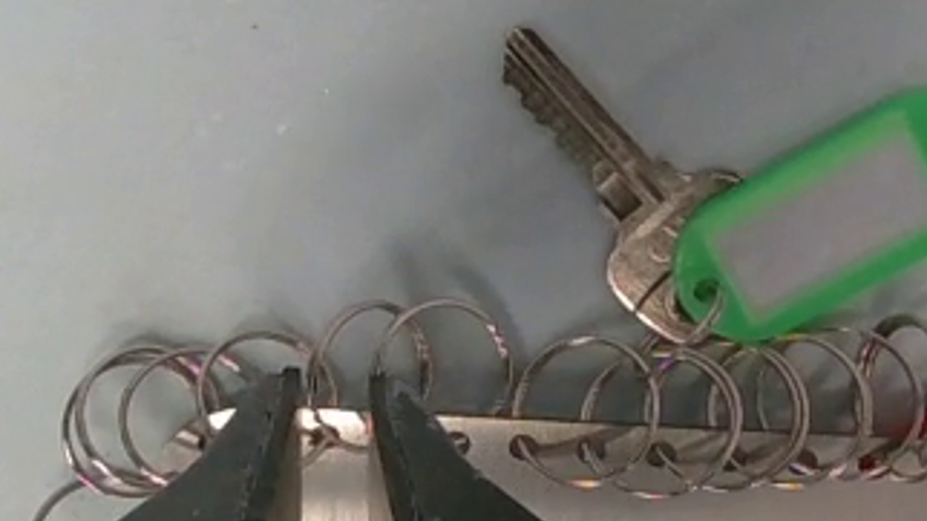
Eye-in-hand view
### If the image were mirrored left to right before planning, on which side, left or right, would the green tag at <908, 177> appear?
left

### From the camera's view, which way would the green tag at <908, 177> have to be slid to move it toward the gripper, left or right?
left

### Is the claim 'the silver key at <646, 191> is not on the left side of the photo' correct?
yes

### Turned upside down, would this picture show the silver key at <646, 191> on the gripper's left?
yes

